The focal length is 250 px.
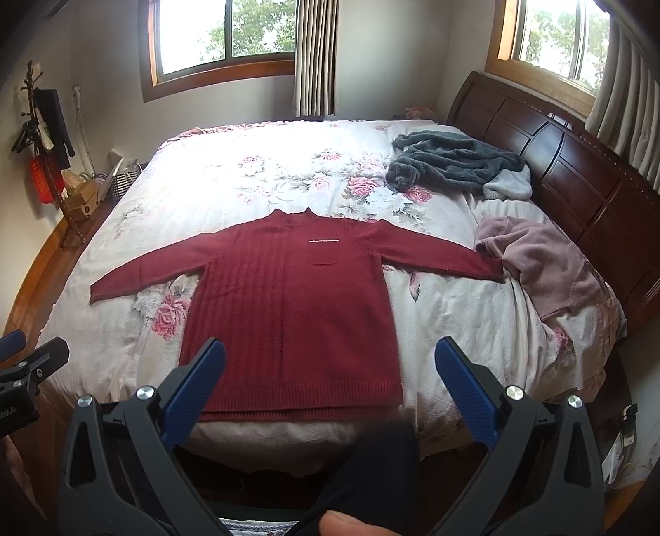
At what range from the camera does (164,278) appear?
21.61 inches

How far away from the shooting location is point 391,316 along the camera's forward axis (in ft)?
1.68

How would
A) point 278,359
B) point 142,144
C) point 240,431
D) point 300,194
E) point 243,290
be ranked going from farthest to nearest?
point 142,144
point 300,194
point 243,290
point 278,359
point 240,431

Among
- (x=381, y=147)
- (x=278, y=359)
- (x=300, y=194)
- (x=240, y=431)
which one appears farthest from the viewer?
(x=381, y=147)

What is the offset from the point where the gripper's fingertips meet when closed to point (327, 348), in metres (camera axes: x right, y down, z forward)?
(-0.013, 0.111, 0.335)

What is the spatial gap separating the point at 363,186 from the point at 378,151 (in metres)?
0.36

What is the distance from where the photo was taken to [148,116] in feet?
5.02

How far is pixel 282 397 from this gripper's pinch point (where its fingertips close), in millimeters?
331

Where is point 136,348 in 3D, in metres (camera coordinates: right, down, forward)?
(-0.437, 0.173, 0.415)

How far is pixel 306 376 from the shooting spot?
422 mm

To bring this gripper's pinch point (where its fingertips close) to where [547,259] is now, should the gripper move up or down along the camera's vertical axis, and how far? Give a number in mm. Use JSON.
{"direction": "up", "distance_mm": 66}

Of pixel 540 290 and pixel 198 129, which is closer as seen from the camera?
pixel 540 290

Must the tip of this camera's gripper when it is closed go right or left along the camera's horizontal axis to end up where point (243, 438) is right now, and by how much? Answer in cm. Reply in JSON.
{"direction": "left", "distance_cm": 15.7}

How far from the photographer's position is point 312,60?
54.73 inches

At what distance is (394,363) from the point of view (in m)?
0.44

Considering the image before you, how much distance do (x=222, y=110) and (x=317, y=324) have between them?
2.13 meters

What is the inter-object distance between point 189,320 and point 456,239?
0.75m

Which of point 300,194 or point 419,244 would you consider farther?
point 300,194

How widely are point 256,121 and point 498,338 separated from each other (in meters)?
2.26

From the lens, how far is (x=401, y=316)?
52.4 centimetres

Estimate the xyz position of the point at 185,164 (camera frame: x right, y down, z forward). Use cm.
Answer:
(-76.3, -54.7, 106.5)

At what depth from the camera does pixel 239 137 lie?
1.27m

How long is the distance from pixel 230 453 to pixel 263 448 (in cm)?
7.5

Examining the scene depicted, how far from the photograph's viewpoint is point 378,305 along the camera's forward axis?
52.5 centimetres

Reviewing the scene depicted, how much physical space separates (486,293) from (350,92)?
73.17 inches

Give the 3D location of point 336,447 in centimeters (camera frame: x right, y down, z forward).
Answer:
(0.6, 30.5, 35.9)

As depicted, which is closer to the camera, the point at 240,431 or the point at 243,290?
the point at 240,431
